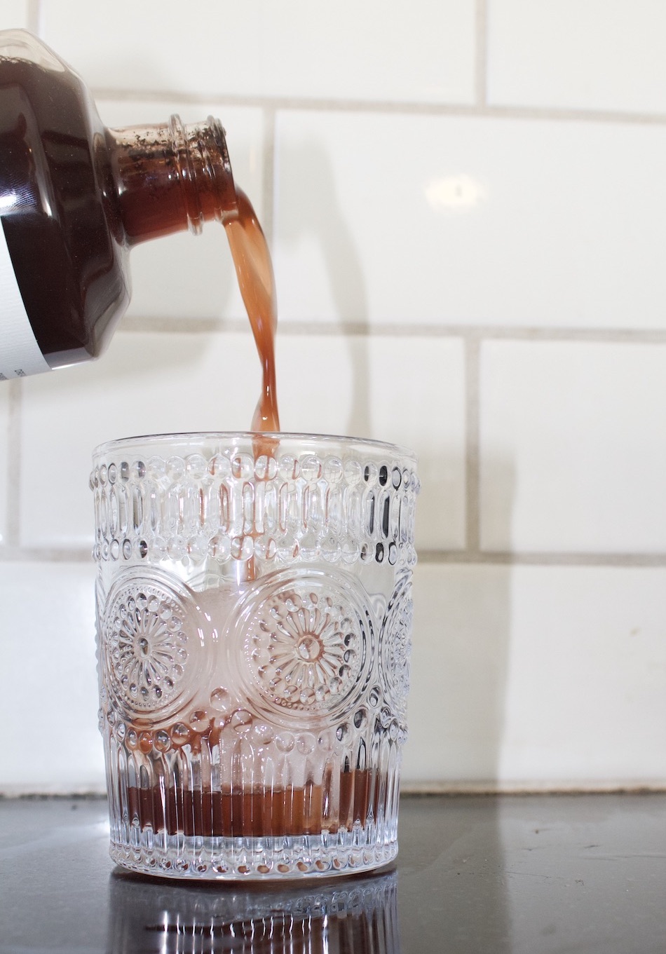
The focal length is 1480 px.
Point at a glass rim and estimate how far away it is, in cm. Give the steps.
Position in the image: (253, 436)
Edge pixels: (98, 444), (416, 456)
Size in the image = sqrt((416 - 98)^2 + (456 - 444)^2) = 318 px
Physical size ≈ 7.8 cm
Distance = focal length * physical size / size in the image = 1480 * 7.8 / 318 = 36.3 cm
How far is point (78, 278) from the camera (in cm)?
36.9
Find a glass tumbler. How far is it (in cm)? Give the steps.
Position in the image: (255, 650)
Edge pixels: (255, 437), (255, 876)
Size in the image = 876 - 437 = 439 px
Physical size ≈ 10.6 cm
Distance = focal length * physical size / size in the image = 1480 * 10.6 / 439 = 35.7 cm
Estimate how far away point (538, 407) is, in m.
0.50
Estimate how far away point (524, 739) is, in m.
0.48
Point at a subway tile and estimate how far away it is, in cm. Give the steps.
Position in the image: (230, 403)
Edge pixels: (24, 425), (463, 403)
Size in the image = sqrt((463 - 24)^2 + (425 - 403)^2) = 440 px
Physical size ≈ 14.3 cm
Distance = focal length * physical size / size in the image = 1480 * 14.3 / 440 = 48.1 cm
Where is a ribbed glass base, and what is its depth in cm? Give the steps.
Position in the image: (256, 854)
Edge pixels: (113, 856), (397, 851)
Size in the image = sqrt((397 - 113)^2 + (856 - 851)^2) = 284 px
Physical size ≈ 6.8 cm
Distance = focal length * physical size / size in the image = 1480 * 6.8 / 284 = 35.4 cm
